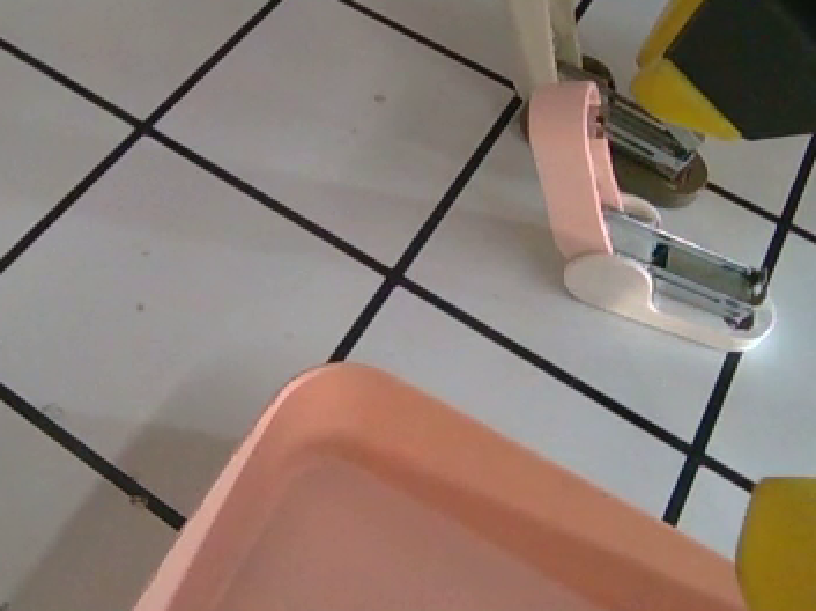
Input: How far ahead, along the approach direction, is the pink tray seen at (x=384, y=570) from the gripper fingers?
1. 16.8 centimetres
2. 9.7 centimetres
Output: 2
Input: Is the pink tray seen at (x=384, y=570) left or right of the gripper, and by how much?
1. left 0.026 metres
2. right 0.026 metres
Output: 2
